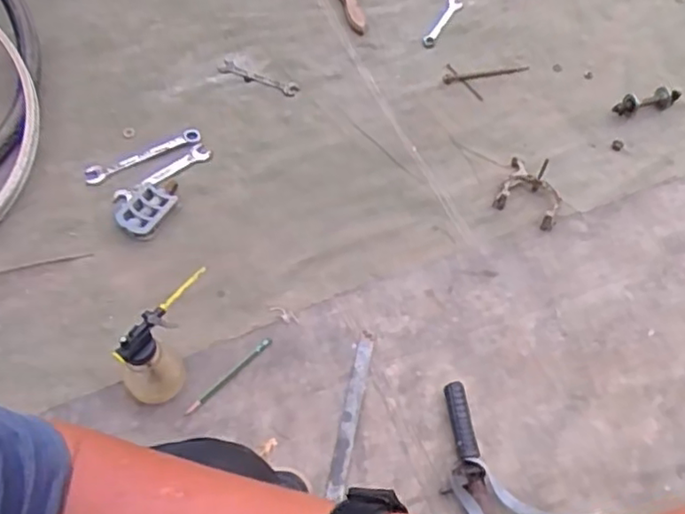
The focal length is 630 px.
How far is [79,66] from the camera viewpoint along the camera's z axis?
117.6 centimetres

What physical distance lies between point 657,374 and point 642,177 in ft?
1.149

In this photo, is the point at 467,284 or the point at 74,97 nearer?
the point at 467,284

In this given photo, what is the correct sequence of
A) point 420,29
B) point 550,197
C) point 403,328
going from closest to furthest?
point 403,328 → point 550,197 → point 420,29

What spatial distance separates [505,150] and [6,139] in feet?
2.760

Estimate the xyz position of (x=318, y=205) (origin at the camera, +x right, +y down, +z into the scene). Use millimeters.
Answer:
(-39, -85, 1029)

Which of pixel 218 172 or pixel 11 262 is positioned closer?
pixel 11 262

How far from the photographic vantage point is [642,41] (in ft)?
3.862

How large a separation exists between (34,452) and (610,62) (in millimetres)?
1188

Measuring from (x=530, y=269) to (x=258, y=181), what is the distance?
47.5cm

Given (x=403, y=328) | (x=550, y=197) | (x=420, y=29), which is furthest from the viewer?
(x=420, y=29)

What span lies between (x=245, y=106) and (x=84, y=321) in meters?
0.480

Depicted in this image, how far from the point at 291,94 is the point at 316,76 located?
0.061 metres

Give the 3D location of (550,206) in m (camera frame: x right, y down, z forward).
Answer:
(0.339, -0.083, 1.014)

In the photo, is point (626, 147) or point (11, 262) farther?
point (626, 147)

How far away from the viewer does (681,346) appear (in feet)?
3.060

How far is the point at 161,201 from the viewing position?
100.5 centimetres

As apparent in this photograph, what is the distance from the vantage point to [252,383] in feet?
2.951

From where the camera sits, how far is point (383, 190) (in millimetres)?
1037

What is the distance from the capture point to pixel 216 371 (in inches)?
35.47

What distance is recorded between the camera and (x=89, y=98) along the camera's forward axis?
1127 mm

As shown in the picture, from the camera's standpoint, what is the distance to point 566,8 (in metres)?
1.245

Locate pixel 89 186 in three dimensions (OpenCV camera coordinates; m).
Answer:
(-0.421, -0.117, 1.047)
